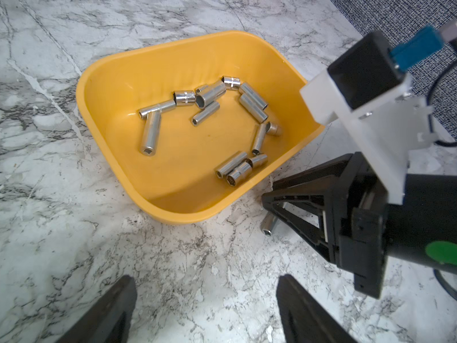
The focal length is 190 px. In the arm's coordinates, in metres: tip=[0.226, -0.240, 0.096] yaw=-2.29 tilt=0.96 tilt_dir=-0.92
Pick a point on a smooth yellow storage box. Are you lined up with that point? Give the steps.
Smooth yellow storage box: at (171, 182)
Where the gripper would land, going straight down: (177, 280)
Offset right in the image: about -0.011 m
Offset up in the image: about 0.084 m
Image right, in the arm's axes = (cos(yaw), sin(yaw)) = (cos(-2.29), sin(-2.29)) = (-0.659, -0.752)
Image up, in the arm's axes = (-sin(yaw), cos(yaw)) = (0.752, -0.659)
Move = offset right * image right + offset up * image up = -0.011 * (-0.659, -0.752) + 0.084 * (0.752, -0.659) = (0.070, -0.047) m
Goal = tip + move = (0.226, -0.240) + (0.070, -0.047) = (0.296, -0.287) m
Distance to move = sqrt(0.070^2 + (-0.047)^2) = 0.084 m
Lined up (within 0.02 m)? 0.084 >= 0.02, so no
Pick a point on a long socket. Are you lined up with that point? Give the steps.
Long socket: at (211, 109)
Where the gripper would land, going straight down: (177, 280)
Offset right in the image: about 0.030 m
Offset up in the image: about 0.178 m
Image right, in the arm's axes = (cos(yaw), sin(yaw)) = (cos(-2.29), sin(-2.29)) = (-0.659, -0.752)
Image up, in the arm's axes = (-sin(yaw), cos(yaw)) = (0.752, -0.659)
Move = offset right * image right + offset up * image up = 0.030 * (-0.659, -0.752) + 0.178 * (0.752, -0.659) = (0.114, -0.140) m
Goal = tip + move = (0.226, -0.240) + (0.114, -0.140) = (0.340, -0.380) m
Distance to move = sqrt(0.114^2 + (-0.140)^2) = 0.181 m
Lined up (within 0.02 m)? 0.181 >= 0.02, so no
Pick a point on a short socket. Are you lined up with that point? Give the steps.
Short socket: at (183, 97)
Where the gripper would land, going straight down: (177, 280)
Offset right in the image: about -0.006 m, after correcting for the viewing angle (in raw pixels, the point is right of the landing spot)
Offset up in the image: about 0.185 m
Image right, in the arm's axes = (cos(yaw), sin(yaw)) = (cos(-2.29), sin(-2.29)) = (-0.659, -0.752)
Image up, in the arm's axes = (-sin(yaw), cos(yaw)) = (0.752, -0.659)
Move = offset right * image right + offset up * image up = -0.006 * (-0.659, -0.752) + 0.185 * (0.752, -0.659) = (0.143, -0.117) m
Goal = tip + move = (0.226, -0.240) + (0.143, -0.117) = (0.369, -0.357) m
Distance to move = sqrt(0.143^2 + (-0.117)^2) = 0.185 m
Lined up (within 0.02 m)? 0.185 >= 0.02, so no
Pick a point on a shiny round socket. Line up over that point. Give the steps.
Shiny round socket: at (274, 130)
Where the gripper would land, going straight down: (177, 280)
Offset right in the image: about 0.117 m
Offset up in the image: about 0.165 m
Image right, in the arm's axes = (cos(yaw), sin(yaw)) = (cos(-2.29), sin(-2.29)) = (-0.659, -0.752)
Image up, in the arm's axes = (-sin(yaw), cos(yaw)) = (0.752, -0.659)
Move = offset right * image right + offset up * image up = 0.117 * (-0.659, -0.752) + 0.165 * (0.752, -0.659) = (0.047, -0.197) m
Goal = tip + move = (0.226, -0.240) + (0.047, -0.197) = (0.273, -0.437) m
Distance to move = sqrt(0.047^2 + (-0.197)^2) = 0.203 m
Lined up already (within 0.02 m)? 0.203 >= 0.02, so no
